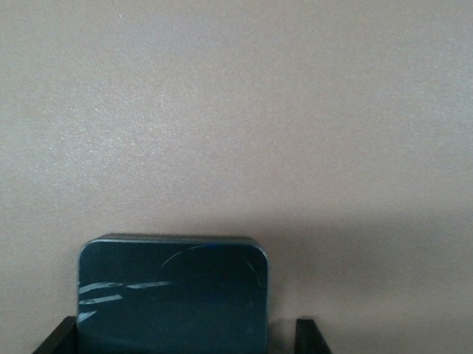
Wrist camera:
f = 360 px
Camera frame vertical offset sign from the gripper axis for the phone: Up.
